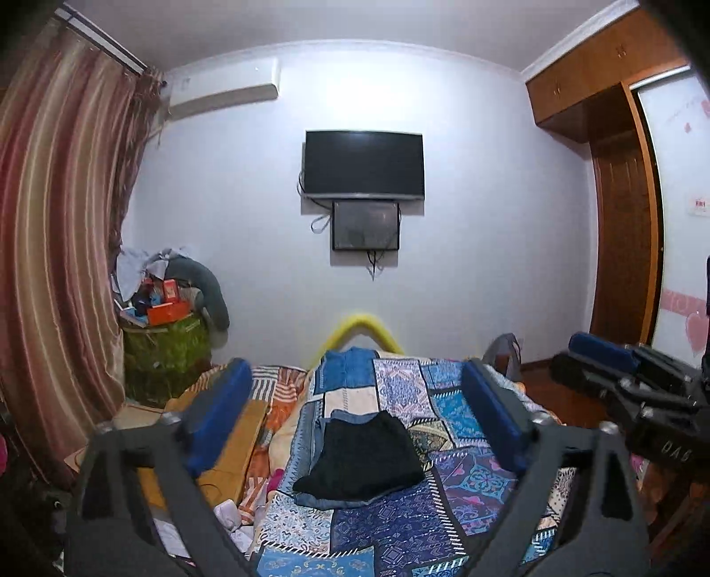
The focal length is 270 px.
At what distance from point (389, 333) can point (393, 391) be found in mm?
956

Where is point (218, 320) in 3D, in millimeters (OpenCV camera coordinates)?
(-877, 212, 1574)

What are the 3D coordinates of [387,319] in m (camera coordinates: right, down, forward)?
(0.199, 0.206, 1.751)

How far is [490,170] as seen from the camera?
1639 mm

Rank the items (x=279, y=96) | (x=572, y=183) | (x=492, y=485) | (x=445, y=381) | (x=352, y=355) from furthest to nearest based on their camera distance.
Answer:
(x=572, y=183) → (x=279, y=96) → (x=352, y=355) → (x=445, y=381) → (x=492, y=485)

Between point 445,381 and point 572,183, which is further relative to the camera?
point 572,183

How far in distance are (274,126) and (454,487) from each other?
76.52 inches

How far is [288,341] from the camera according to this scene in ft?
5.657

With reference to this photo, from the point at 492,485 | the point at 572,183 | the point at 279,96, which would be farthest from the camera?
the point at 572,183

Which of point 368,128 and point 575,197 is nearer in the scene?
point 368,128

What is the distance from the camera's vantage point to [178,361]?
123.6 centimetres

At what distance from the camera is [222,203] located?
61.23 inches

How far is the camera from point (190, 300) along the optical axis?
1413mm

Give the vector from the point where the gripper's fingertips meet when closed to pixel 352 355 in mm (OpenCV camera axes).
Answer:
(-16, 220, 865)

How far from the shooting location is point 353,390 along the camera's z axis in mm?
822

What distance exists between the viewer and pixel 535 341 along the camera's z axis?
6.203ft

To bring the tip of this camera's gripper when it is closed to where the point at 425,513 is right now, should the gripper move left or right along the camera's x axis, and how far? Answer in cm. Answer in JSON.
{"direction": "right", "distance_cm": 11.5}

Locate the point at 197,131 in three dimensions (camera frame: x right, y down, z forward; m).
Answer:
(-1.123, -1.105, 1.455)

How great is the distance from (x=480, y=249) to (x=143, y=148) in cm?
257.4

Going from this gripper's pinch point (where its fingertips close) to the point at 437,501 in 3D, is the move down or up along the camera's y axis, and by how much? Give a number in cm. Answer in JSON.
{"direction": "down", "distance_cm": 33.8}

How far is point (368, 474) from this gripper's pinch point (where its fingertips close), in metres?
0.463

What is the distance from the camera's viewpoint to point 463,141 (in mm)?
1593

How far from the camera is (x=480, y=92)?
1536mm

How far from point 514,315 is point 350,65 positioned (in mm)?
2206

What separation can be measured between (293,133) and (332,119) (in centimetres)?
26.5

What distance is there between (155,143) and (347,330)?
2015 millimetres
